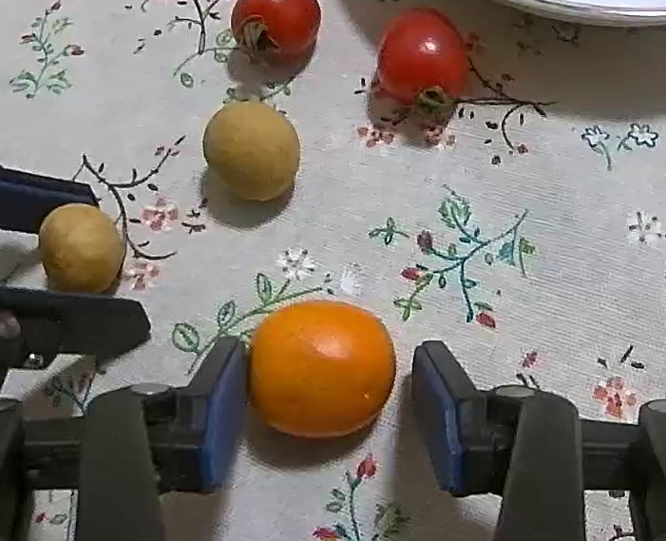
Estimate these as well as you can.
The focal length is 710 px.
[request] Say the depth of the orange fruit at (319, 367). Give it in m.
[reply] Roughly 0.135 m.
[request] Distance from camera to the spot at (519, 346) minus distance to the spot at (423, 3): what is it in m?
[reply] Close to -0.056 m.
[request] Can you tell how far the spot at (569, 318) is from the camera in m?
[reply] Depth: 0.171 m.
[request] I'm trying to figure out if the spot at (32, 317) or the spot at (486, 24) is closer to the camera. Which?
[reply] It looks like the spot at (32, 317) is nearer.
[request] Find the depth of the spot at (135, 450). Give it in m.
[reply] Its depth is about 0.082 m.
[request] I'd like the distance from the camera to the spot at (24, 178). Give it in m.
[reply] Somewhere near 0.181 m.
